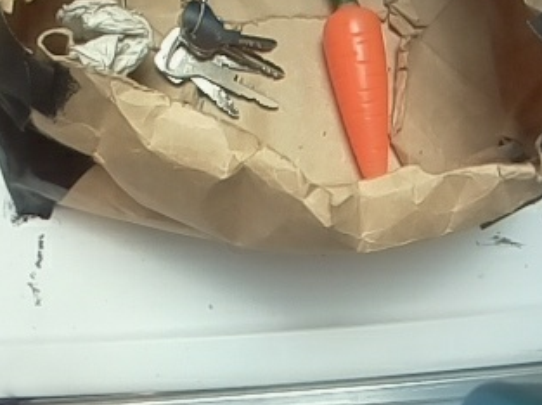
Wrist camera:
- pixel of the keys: 210,51
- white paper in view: Yes
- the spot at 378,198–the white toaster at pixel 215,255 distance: White toaster not visible
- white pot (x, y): Not in frame
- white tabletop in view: Yes
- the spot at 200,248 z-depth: 28.1 cm
